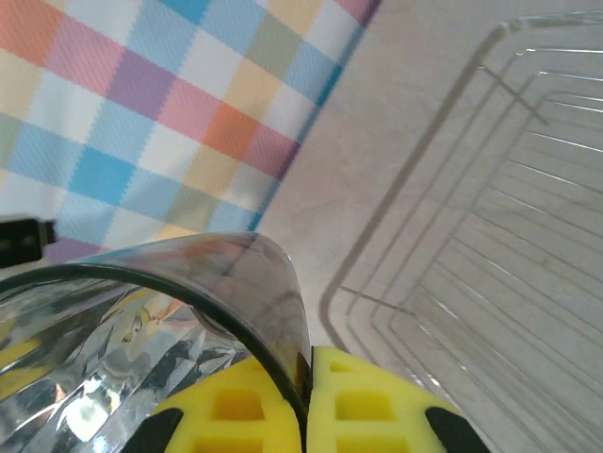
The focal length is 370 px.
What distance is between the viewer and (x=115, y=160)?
648 millimetres

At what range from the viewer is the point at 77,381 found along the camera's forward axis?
4.19 inches

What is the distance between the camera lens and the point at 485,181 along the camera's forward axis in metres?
0.39

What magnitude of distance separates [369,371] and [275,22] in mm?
711

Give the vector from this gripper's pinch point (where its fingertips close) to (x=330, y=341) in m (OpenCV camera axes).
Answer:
(0.043, 0.118, 0.406)

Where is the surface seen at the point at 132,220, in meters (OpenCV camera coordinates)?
(-0.315, -0.014, 0.705)

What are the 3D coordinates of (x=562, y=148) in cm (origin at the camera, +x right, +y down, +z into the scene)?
(24.6, -7.3, 34.1)

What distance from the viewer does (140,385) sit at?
0.385ft

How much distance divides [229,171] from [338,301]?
1.223ft

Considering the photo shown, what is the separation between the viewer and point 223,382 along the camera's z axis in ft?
0.23

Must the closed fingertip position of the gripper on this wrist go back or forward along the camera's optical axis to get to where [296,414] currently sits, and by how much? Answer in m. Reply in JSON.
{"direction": "back", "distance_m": 0.030}

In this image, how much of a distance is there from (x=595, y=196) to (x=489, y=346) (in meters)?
0.16

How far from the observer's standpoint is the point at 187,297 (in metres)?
0.06

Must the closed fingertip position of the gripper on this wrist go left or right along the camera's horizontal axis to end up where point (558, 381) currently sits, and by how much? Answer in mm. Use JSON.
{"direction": "right", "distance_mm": 205}

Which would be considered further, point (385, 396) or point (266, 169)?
point (266, 169)

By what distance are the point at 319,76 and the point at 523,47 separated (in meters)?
0.41

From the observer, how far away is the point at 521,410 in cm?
30.3

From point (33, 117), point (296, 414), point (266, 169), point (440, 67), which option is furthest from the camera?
point (266, 169)

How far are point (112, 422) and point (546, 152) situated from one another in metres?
0.40

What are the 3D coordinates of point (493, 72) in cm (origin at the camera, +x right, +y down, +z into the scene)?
(22.8, -18.1, 42.7)

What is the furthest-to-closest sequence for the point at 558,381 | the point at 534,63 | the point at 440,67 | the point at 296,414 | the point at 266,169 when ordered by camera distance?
the point at 266,169 → the point at 440,67 → the point at 534,63 → the point at 558,381 → the point at 296,414

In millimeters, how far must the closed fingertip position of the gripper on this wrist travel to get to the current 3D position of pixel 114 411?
63

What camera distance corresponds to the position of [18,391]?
97 mm

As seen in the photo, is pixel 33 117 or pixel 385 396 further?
pixel 33 117

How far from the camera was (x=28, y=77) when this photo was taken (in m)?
0.55

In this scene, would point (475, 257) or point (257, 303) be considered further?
point (475, 257)

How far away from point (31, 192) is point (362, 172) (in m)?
0.55
